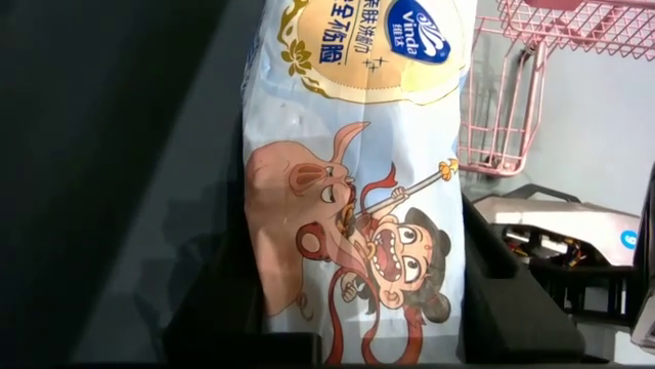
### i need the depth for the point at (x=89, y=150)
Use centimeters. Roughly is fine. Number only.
20

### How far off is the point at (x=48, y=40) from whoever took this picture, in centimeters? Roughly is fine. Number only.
22

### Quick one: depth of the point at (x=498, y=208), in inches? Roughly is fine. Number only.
28

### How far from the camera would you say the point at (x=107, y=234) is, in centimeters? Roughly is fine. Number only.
19

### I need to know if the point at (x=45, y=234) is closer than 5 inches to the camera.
nope

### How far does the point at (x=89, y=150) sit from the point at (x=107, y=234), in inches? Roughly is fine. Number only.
2

